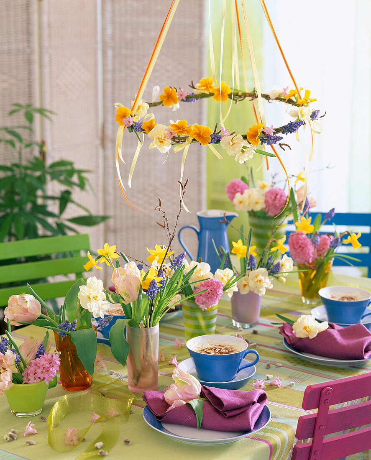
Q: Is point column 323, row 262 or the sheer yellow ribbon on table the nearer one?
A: The sheer yellow ribbon on table
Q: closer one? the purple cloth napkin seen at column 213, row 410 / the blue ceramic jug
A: The purple cloth napkin
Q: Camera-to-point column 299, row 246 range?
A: Approximately 1.87 m
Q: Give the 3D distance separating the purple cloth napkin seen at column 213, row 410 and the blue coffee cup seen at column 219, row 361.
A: Approximately 0.13 m
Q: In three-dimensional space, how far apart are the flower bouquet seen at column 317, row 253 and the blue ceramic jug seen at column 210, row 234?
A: Approximately 0.28 m
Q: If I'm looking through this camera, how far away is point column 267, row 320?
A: Approximately 1.76 m
